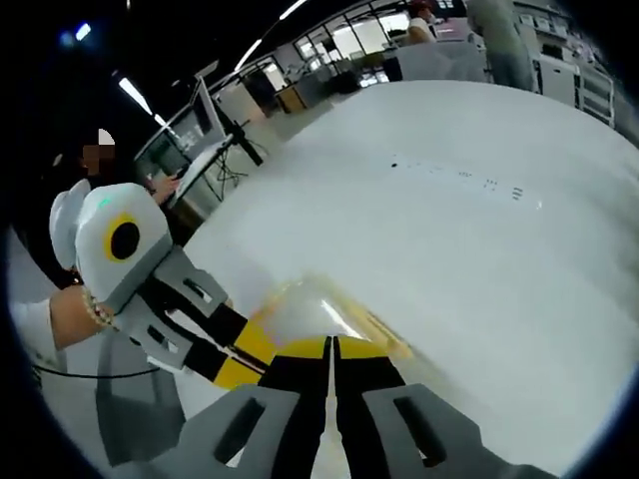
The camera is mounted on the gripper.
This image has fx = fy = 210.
**Quick one: depth of the container at pixel (319,311)?**
about 0.239 meters

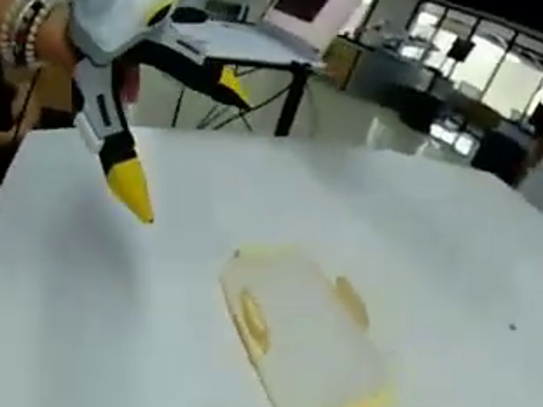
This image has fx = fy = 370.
**Quick one: depth of the surface at (285,245)?**
about 0.410 meters

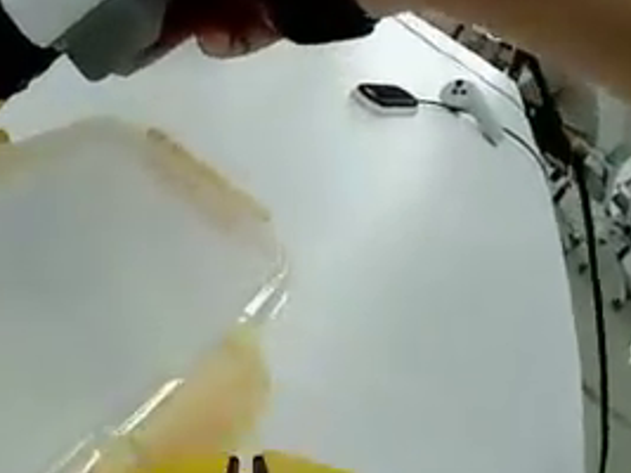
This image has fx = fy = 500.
**Quick one: depth of the surface at (209,185)?**
about 0.316 meters

